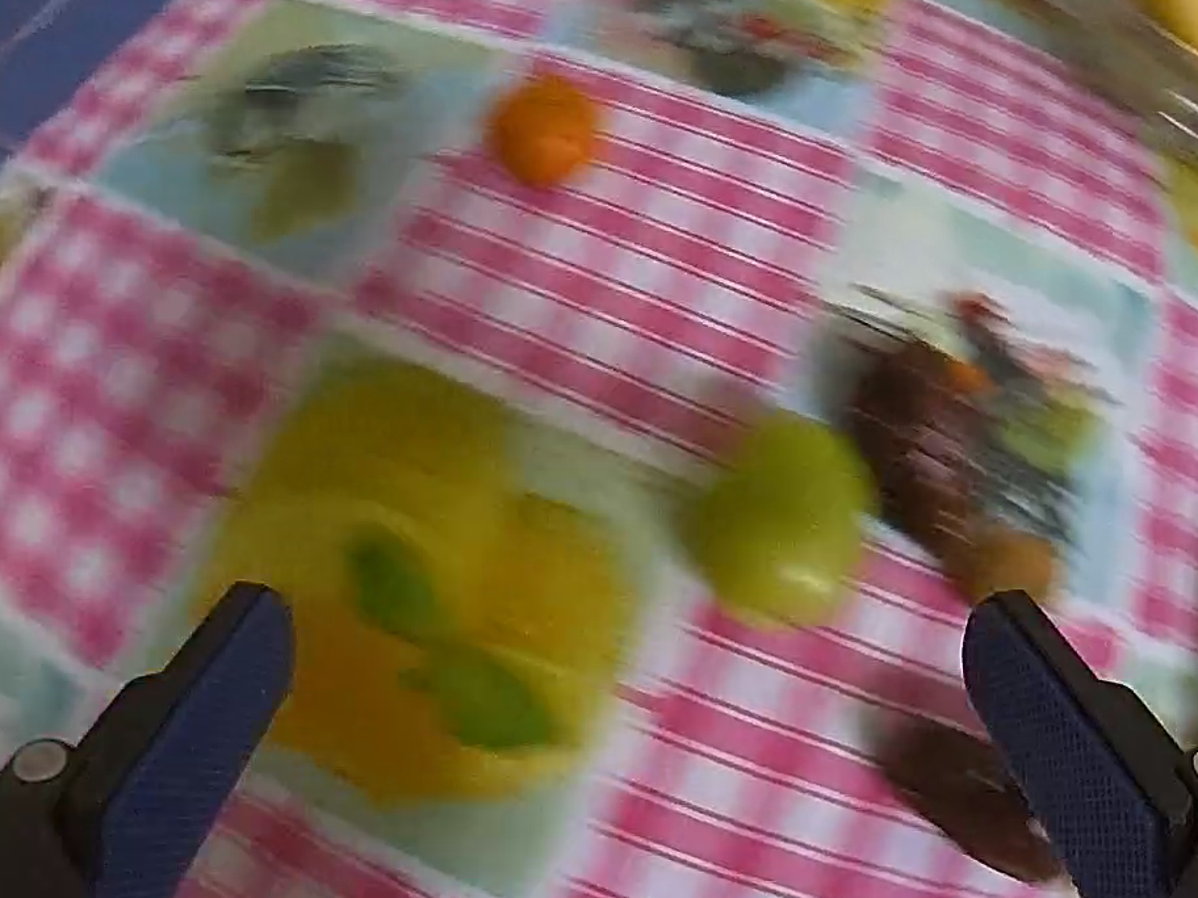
Q1. Which side of the smaller orange at <545, 125> needs a block so the green fruit at <773, 533> can't slide sideways into it, right or left, from the camera's view?
A1. right

Q2. If a gradient fades the image to black at its bottom edge, which of the smaller orange at <545, 125> or the green fruit at <773, 533> would be dimmed more?
A2. the green fruit

Q3. If the smaller orange at <545, 125> and the green fruit at <773, 533> traded places, would the smaller orange at <545, 125> then be on the right or left of the green fruit at <773, 533> in the photo?
A3. right

